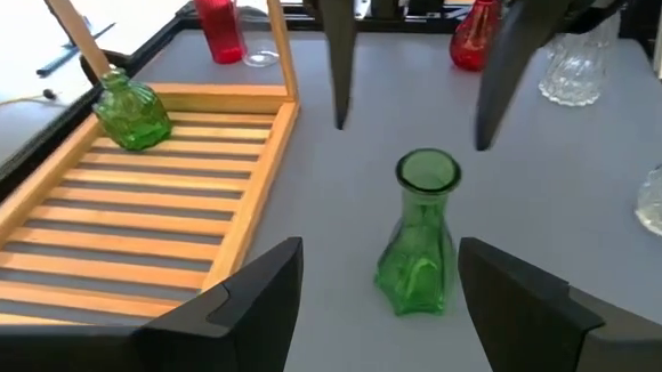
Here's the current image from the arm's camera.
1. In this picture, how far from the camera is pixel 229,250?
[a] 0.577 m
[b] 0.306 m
[b]
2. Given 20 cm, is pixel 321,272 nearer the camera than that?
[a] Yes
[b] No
[b]
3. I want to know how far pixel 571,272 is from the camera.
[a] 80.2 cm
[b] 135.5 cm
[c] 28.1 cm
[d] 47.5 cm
[c]
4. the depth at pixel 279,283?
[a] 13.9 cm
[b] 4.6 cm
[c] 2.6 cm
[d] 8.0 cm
[d]
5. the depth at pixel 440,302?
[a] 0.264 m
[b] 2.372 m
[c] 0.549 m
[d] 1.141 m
[a]
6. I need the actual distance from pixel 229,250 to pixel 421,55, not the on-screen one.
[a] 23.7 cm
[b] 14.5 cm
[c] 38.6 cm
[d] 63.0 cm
[c]
